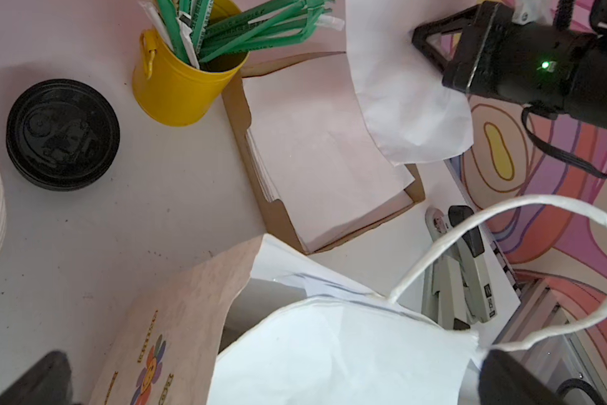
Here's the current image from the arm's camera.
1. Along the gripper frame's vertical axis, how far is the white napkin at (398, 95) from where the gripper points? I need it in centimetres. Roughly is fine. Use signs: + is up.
-5
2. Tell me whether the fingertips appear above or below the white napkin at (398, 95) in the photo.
below
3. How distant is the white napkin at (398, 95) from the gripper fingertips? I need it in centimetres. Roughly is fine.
31
